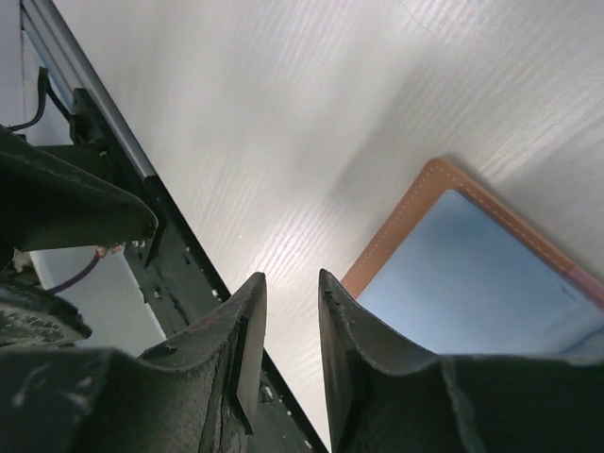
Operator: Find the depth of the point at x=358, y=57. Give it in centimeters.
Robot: 15.9cm
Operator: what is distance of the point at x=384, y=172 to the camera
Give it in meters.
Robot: 0.162m
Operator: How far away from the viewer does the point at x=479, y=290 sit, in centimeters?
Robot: 13.8cm
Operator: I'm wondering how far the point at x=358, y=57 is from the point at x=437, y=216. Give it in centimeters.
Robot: 7.6cm
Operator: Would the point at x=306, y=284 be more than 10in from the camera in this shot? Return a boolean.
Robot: false
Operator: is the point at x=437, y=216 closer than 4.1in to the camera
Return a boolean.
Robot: false
